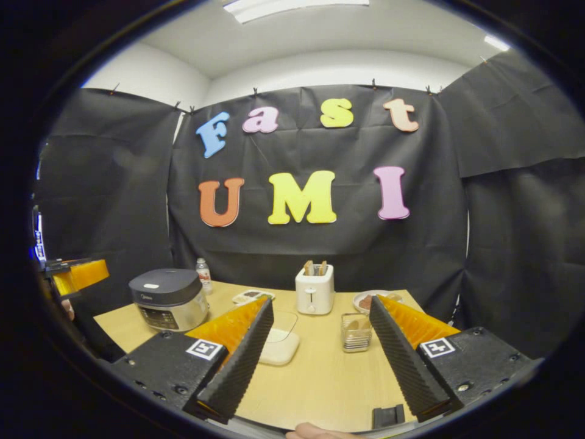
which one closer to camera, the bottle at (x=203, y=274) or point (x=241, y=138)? The bottle at (x=203, y=274).
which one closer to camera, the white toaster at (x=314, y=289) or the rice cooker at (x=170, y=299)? The rice cooker.
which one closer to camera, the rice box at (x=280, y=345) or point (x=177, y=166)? The rice box at (x=280, y=345).
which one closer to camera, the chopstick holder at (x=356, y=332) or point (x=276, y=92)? The chopstick holder at (x=356, y=332).
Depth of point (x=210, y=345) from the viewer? Approx. 70 mm.
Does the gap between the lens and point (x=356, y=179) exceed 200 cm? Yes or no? No.
